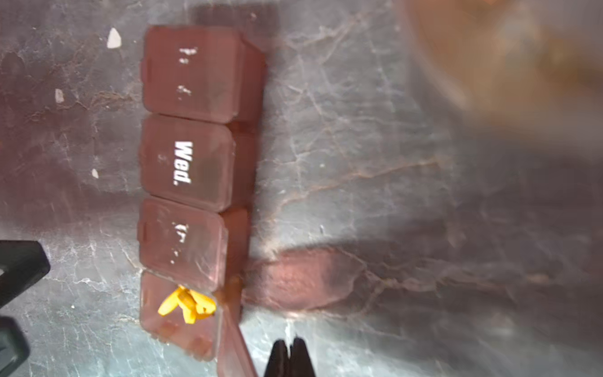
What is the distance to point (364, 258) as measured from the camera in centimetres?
11.3

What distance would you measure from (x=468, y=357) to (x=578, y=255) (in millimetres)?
45

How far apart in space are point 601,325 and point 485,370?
0.04 metres

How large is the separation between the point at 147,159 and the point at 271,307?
0.247 ft

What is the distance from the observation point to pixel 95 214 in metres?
0.16

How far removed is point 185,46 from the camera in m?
0.10

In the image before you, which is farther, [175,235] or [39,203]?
[39,203]

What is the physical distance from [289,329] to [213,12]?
125 millimetres

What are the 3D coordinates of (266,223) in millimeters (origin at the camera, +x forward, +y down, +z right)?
(124, 13, -15)

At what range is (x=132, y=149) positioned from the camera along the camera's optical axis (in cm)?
14.2

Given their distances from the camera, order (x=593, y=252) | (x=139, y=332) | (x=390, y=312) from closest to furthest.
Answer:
(x=593, y=252), (x=390, y=312), (x=139, y=332)

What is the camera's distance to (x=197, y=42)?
97mm

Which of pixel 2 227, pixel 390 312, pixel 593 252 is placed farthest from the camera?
pixel 2 227

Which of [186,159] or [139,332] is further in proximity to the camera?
[139,332]

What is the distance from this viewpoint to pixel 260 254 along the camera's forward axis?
127 millimetres

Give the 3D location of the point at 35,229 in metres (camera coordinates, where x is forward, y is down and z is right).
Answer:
(0.177, 0.024, -0.163)

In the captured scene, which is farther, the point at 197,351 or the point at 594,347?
the point at 197,351

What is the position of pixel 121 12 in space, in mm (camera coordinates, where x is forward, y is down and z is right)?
(133, -75, -82)

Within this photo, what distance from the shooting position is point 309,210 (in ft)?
0.39

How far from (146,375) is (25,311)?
4.16 inches

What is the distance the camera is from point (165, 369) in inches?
6.15

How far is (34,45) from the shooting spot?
0.506 feet

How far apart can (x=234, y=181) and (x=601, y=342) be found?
0.394ft
